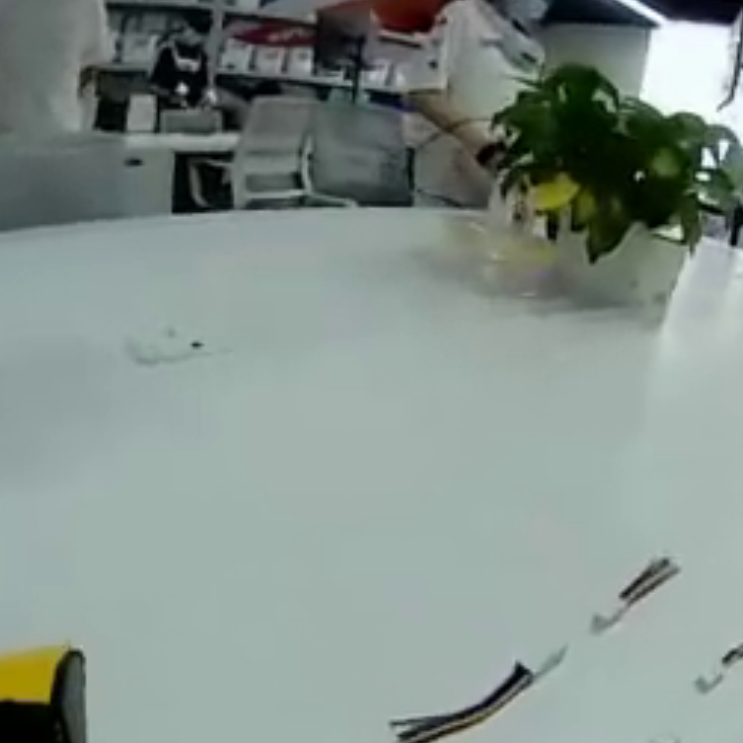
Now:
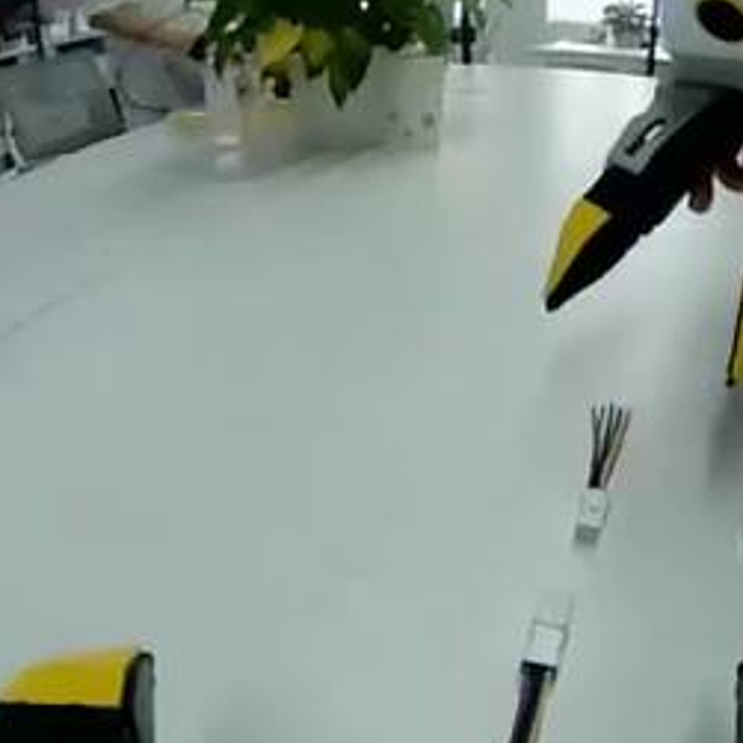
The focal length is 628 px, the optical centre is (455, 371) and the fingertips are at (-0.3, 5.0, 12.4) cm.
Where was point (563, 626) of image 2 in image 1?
[553, 657]
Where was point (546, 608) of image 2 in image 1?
[547, 644]
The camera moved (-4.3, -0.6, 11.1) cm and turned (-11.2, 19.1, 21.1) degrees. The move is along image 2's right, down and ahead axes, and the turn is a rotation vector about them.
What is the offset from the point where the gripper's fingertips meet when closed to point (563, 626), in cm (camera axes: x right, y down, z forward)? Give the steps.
In image 1: (553, 657)
Lens distortion: too large to triangulate
Depth by eye ≈ 17.6 cm
Right of the camera ≈ 3.3 cm
Down from the camera ≈ 7.7 cm
Offset = (right, down, depth) − fingertips = (3.3, 7.7, 17.6) − (-0.3, 5.0, 12.4) = (3.6, 2.7, 5.2) cm
Would the fingertips close on that exact spot? no
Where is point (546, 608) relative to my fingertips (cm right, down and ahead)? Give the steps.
In image 1: (547, 644)
Lens distortion: too large to triangulate
Depth by eye ≈ 18.2 cm
Right of the camera ≈ 2.8 cm
Down from the camera ≈ 7.3 cm
Offset = (right, down, depth) − fingertips = (2.8, 7.3, 18.2) − (-0.3, 5.0, 12.4) = (3.1, 2.3, 5.8) cm
Would the fingertips close on that exact spot? no
